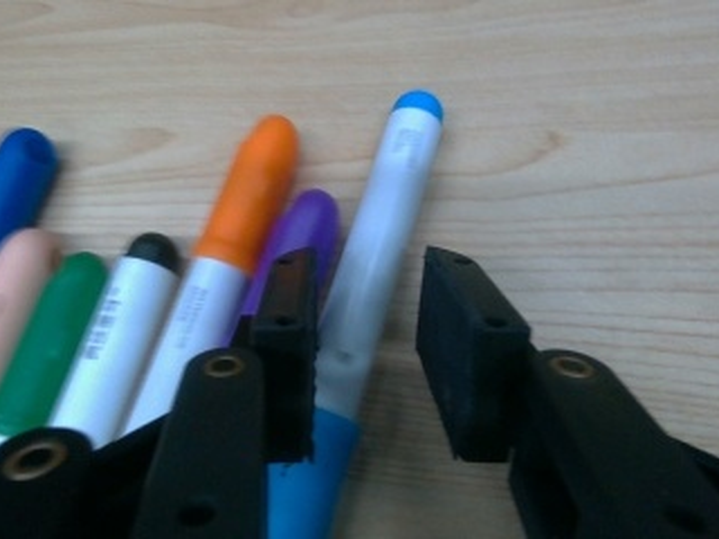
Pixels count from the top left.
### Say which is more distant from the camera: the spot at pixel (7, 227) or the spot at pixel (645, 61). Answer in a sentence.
Comparing how far the spot at pixel (7, 227) and the spot at pixel (645, 61) are from the camera, the farther is the spot at pixel (645, 61).

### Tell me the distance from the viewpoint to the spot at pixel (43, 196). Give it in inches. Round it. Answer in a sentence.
The spot at pixel (43, 196) sits 6 inches from the camera.

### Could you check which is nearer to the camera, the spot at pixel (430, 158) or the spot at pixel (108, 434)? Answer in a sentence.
In this photo, of the spot at pixel (430, 158) and the spot at pixel (108, 434), the one closer to the camera is the spot at pixel (108, 434).

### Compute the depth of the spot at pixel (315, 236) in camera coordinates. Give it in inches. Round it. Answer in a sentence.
The photo places the spot at pixel (315, 236) at a depth of 5 inches.

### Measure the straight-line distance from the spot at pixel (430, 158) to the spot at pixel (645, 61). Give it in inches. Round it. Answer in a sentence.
The spot at pixel (645, 61) lies at a distance from the spot at pixel (430, 158) of about 3 inches.

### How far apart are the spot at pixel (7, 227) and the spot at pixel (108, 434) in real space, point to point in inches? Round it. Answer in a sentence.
The estimated distance from the spot at pixel (108, 434) to the spot at pixel (7, 227) is 3 inches.

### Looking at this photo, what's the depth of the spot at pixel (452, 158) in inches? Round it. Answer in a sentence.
Seen from the camera, the spot at pixel (452, 158) lies at a depth of 6 inches.

